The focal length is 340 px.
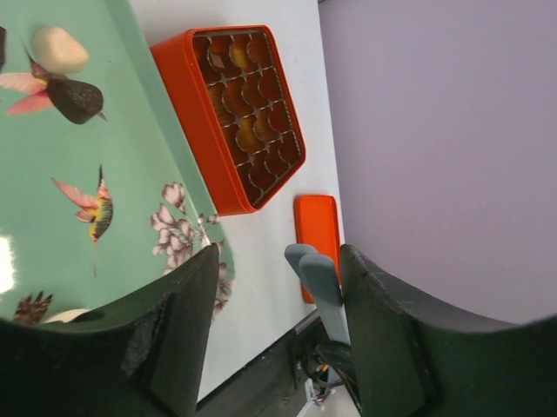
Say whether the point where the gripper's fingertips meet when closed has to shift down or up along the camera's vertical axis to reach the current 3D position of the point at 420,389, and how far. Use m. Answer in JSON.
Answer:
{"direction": "down", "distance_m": 0.018}

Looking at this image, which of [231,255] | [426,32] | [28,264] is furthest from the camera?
[426,32]

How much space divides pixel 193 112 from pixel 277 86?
6.73 inches

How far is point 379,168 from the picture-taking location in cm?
81.4

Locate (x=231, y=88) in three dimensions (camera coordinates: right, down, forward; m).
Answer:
(-0.054, -0.133, 0.365)

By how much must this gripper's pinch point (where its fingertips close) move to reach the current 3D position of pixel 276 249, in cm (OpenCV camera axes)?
(-0.6, 4.0, 35.5)

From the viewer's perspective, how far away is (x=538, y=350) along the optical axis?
0.129ft

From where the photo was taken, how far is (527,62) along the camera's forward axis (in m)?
0.668

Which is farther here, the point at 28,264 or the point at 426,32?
the point at 426,32

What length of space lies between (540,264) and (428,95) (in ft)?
1.385

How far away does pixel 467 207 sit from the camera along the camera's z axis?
735mm

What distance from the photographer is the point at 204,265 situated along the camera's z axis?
128 millimetres

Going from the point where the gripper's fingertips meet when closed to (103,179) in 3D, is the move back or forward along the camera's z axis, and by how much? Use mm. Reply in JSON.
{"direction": "forward", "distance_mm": 113}

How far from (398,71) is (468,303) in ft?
1.802

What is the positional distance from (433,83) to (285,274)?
1.812 ft

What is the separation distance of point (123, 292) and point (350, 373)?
187mm

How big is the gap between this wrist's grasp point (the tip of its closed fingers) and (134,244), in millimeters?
181

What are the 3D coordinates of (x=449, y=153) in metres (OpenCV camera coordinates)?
(0.370, -0.127, 0.743)

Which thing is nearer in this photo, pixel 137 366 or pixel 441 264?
pixel 137 366

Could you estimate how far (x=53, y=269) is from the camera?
0.736 feet

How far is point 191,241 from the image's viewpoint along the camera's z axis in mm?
343

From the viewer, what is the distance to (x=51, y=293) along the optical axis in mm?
222

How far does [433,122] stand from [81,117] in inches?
28.10

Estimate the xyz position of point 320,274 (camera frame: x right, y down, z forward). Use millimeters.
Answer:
(16, 26, 138)

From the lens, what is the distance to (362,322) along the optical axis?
0.357 ft

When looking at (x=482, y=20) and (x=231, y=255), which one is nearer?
(x=231, y=255)

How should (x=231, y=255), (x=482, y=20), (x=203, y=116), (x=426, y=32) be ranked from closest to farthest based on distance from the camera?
(x=203, y=116)
(x=231, y=255)
(x=482, y=20)
(x=426, y=32)
